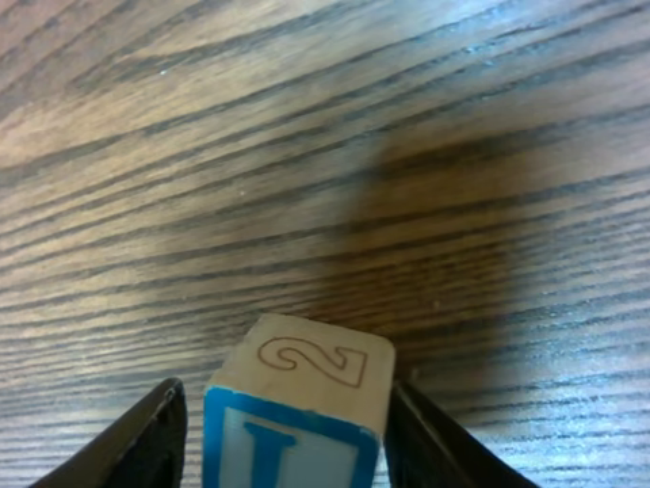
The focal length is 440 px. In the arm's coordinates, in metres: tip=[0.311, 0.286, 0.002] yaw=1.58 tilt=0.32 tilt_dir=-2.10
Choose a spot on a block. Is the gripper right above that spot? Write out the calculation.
Block: pixel (301, 387)
Where the gripper would land: (282, 403)
Gap right in the image ≈ 0.008 m
Gap up in the image ≈ 0.016 m
Image right, in the arm's axes = (cos(yaw), sin(yaw)) = (cos(1.58), sin(1.58)) = (-0.009, 1.000)
Image up, in the arm's axes = (-sin(yaw), cos(yaw)) = (-1.000, -0.009)
Move = gap right · image right + gap up · image up = 0.008 · (-0.009, 1.000) + 0.016 · (-1.000, -0.009) = (-0.016, 0.008) m
Target = tip + move = (0.311, 0.286) + (-0.016, 0.008) = (0.295, 0.294) m
Length of the move = √((-0.016)² + 0.008²) = 0.018 m
Lined up (within 0.02 m)? 0.018 < 0.02, so yes
